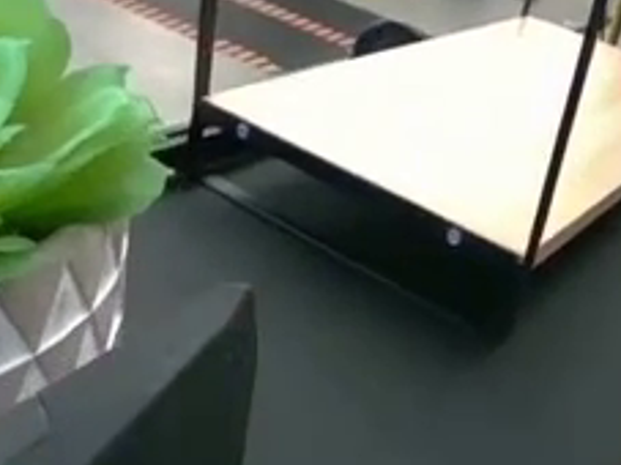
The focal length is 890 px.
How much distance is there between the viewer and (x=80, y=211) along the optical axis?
6.69 inches

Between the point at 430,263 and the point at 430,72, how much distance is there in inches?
6.40

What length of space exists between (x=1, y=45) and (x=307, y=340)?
0.637 feet

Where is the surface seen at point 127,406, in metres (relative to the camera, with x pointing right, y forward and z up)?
(-0.015, 0.076, -0.014)

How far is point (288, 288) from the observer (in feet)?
1.21

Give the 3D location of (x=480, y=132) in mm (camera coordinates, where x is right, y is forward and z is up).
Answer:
(89, 450, 52)

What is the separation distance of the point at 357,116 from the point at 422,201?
8.2cm

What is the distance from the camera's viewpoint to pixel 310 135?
42.7 cm

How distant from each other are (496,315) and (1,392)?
0.24 metres

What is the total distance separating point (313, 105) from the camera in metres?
0.46

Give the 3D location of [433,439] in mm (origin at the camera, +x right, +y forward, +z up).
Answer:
(42, 301, -69)

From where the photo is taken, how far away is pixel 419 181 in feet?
1.31

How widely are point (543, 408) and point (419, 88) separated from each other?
0.23 m

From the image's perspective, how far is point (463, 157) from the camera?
425mm

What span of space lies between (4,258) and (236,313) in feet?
0.21

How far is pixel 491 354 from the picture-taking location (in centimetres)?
34.0

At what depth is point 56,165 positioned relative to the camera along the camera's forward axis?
153 millimetres

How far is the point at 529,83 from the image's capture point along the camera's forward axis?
51.9 centimetres
